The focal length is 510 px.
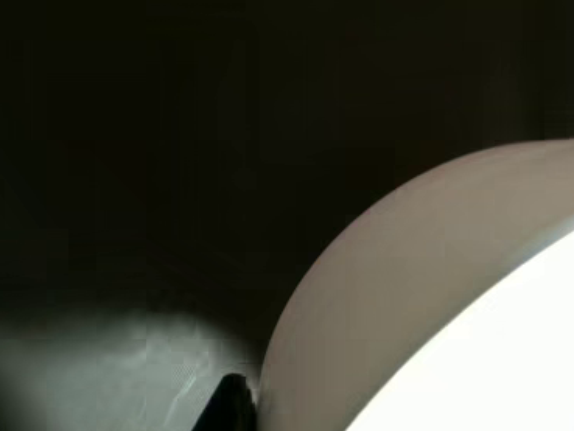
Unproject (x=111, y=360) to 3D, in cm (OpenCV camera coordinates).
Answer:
(-4.1, 3.4, 11.4)

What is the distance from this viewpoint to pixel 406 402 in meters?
0.12

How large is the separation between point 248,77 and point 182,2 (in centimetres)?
1.9

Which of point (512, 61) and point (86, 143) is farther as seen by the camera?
point (512, 61)

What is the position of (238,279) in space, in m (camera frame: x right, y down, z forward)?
(-0.011, 0.015, 0.118)

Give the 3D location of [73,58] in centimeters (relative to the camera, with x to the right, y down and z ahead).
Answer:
(-4.1, -3.0, 9.5)

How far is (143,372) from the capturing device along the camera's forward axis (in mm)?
117

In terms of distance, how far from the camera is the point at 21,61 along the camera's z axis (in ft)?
0.30

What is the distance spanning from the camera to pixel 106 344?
4.43 inches

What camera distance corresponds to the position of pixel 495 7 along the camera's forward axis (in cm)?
11.7

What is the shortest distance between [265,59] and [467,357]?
0.08 metres

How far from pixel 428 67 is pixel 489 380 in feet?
0.23

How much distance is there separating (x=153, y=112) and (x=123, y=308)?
0.145 feet

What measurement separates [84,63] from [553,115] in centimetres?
11.0

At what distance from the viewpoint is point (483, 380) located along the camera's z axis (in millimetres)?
116

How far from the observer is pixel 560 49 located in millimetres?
125

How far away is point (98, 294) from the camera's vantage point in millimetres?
109

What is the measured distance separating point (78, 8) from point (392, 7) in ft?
0.21

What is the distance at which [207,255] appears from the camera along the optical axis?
11.4cm
